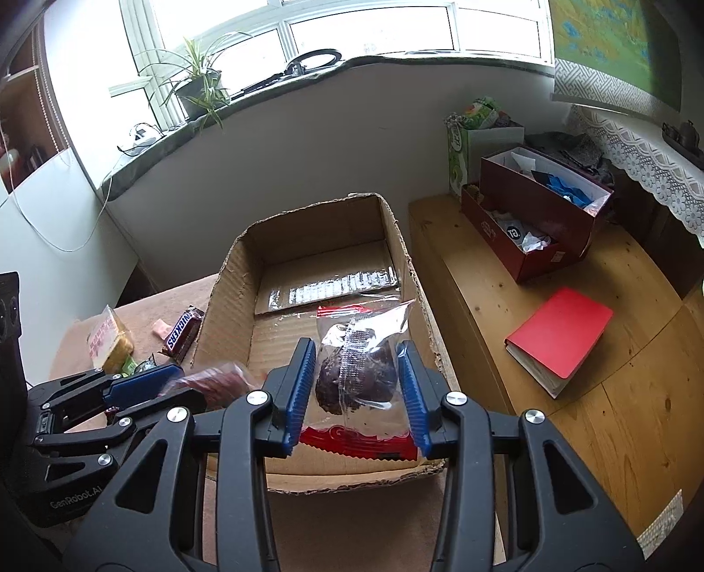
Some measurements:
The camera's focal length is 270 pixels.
Euclidean the surface at (552, 212)–the surface at (322, 262) - 47.6 cm
the surface at (357, 462) camera distance - 15.7 cm
distance from the surface at (375, 397) to the surface at (417, 140) - 73.1 cm
